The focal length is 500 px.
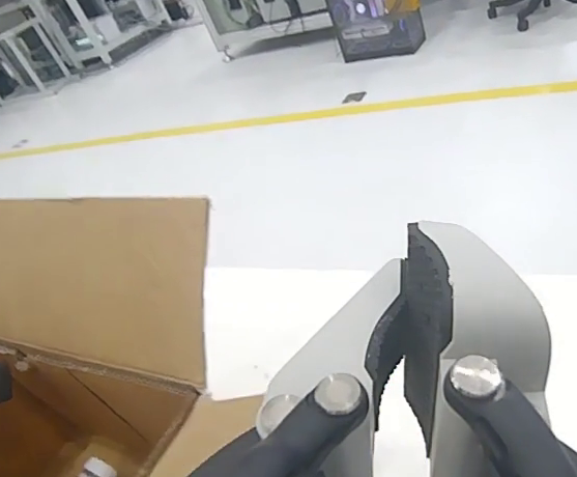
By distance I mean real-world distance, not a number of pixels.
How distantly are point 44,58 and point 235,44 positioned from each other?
2.27 metres

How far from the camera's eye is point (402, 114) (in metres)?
2.29

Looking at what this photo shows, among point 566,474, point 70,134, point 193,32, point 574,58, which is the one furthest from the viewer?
point 193,32

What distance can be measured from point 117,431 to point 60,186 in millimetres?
2857

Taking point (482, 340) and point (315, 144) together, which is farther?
point (315, 144)

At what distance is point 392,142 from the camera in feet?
7.01

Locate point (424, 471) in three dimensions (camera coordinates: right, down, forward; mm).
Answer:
(103, 188, 379)

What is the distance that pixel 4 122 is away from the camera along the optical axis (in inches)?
184.83

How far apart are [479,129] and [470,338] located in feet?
6.68

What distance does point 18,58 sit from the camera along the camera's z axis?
4924mm

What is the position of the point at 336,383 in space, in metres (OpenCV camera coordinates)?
(0.007, 0.026, 0.087)

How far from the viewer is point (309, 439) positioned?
0.264 ft

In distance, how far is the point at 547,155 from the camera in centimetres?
164.1

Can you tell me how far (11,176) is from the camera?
11.560 feet

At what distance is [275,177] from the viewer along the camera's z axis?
2266 millimetres

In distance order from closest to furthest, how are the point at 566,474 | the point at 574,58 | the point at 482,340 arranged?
the point at 566,474 < the point at 482,340 < the point at 574,58

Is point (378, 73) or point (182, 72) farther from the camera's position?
point (182, 72)

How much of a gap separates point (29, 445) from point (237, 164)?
2.02 meters

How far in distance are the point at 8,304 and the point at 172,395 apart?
193 mm

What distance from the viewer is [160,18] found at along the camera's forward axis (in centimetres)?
541.4

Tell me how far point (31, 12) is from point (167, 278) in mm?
5480

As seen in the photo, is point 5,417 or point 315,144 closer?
point 5,417

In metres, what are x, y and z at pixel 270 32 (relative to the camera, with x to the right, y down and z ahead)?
(-0.137, -1.427, 3.652)
